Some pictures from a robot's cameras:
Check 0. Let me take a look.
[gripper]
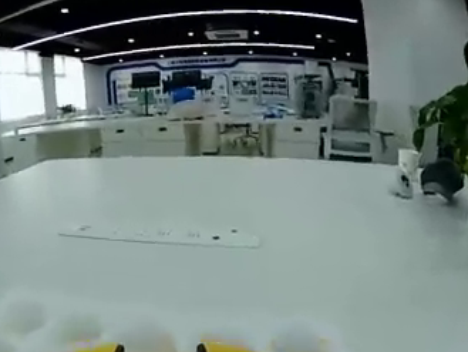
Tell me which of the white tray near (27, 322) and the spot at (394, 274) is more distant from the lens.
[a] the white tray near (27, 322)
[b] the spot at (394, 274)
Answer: b
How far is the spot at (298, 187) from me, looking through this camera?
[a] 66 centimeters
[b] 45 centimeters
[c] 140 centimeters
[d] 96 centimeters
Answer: a
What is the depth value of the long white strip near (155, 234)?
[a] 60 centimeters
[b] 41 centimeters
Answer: b
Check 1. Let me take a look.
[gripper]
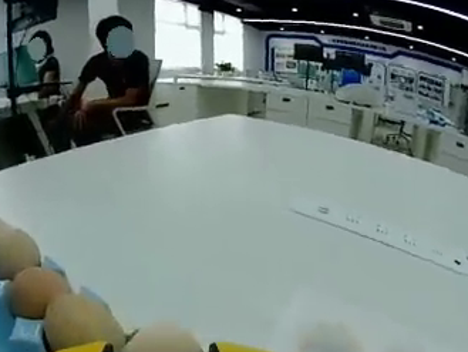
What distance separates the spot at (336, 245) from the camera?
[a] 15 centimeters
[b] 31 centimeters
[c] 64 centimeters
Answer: b
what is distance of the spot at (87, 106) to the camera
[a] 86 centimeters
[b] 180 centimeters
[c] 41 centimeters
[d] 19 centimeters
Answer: b
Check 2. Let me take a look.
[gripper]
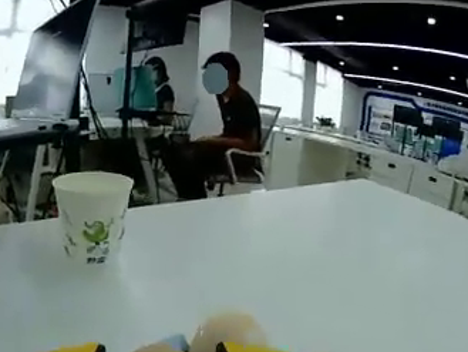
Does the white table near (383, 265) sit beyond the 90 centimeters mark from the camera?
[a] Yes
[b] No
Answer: b
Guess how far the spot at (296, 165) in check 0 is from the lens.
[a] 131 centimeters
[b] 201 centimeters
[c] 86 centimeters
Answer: c
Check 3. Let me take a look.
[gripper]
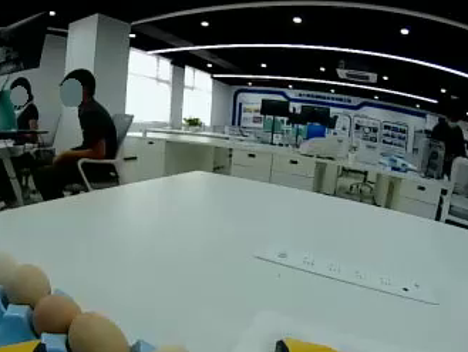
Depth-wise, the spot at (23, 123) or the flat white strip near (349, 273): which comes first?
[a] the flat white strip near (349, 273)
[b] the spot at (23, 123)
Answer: a
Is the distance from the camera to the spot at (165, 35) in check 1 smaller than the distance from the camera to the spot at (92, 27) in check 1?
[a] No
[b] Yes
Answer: a
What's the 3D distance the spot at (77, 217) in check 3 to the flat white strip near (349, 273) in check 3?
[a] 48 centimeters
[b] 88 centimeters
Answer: a
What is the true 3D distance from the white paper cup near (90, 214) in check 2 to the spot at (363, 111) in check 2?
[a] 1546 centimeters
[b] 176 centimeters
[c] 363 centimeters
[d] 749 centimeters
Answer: d
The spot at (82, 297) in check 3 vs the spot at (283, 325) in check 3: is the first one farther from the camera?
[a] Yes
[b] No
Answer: a
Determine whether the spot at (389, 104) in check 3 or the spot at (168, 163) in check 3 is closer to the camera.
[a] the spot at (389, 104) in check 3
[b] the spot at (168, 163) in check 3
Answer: b
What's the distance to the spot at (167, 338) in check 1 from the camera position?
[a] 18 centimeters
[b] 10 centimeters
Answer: b
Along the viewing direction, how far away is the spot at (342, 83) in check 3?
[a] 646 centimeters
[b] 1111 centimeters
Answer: a
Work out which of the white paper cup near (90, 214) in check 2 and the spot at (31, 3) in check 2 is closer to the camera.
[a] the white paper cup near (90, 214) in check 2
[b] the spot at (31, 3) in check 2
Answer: a
